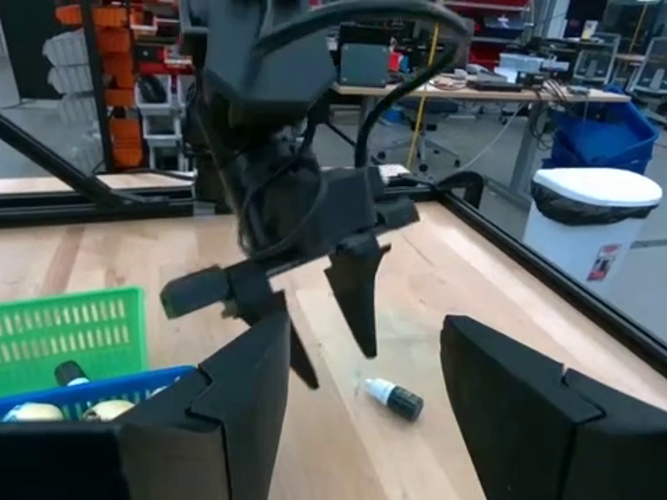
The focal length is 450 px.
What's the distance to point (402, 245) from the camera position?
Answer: Looks like 0.61 m.
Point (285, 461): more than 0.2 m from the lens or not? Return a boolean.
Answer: true
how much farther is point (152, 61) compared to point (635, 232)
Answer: Point (152, 61) sits 0.33 m further back.
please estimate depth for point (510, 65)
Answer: 2.78 m, roughly.
